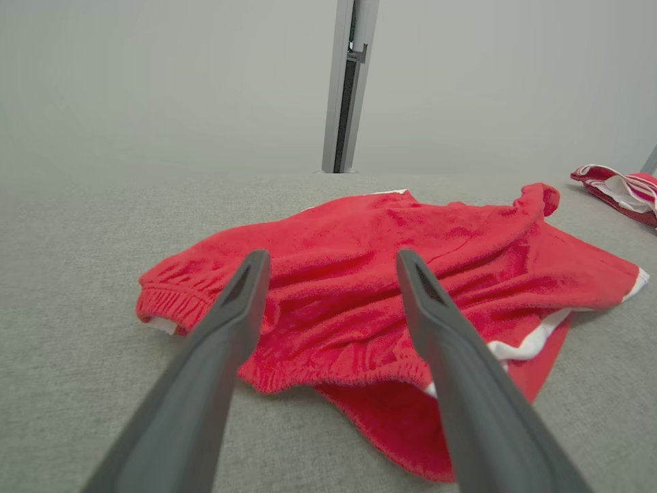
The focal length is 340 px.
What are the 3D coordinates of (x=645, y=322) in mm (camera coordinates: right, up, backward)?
(253, -62, -252)

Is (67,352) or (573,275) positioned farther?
(573,275)

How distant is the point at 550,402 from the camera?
19.1 centimetres

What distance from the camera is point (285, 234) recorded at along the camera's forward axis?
0.22m

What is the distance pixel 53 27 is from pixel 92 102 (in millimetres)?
122

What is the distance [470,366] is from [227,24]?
681 millimetres

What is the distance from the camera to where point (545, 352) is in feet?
0.66

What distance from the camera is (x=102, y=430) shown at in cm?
15.8

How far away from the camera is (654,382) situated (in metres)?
0.21

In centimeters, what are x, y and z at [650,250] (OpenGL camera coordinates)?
(35.3, -0.5, -34.3)

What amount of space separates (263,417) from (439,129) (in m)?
0.77

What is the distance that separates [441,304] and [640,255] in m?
0.39

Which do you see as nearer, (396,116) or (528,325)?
(528,325)

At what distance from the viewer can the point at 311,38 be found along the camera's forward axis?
60.9 cm

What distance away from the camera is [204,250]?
197mm

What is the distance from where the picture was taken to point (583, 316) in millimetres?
249

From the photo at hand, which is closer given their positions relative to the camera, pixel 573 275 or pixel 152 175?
pixel 573 275

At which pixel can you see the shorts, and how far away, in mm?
(386, 274), 203 mm
